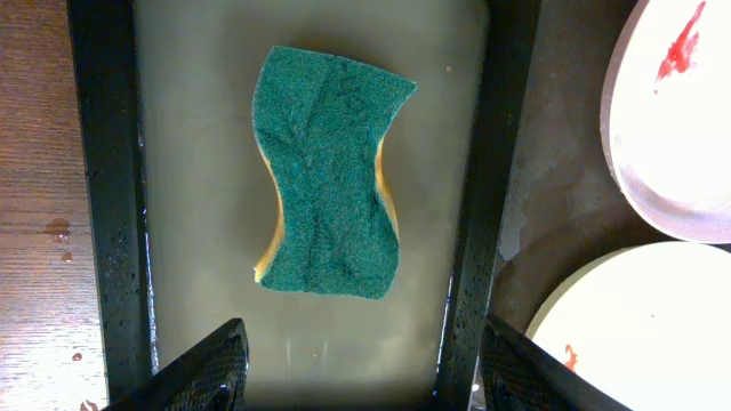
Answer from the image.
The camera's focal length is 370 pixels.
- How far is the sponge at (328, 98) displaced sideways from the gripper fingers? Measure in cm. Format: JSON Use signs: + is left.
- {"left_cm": 1.7}
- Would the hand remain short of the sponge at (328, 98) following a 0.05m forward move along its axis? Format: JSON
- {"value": true}
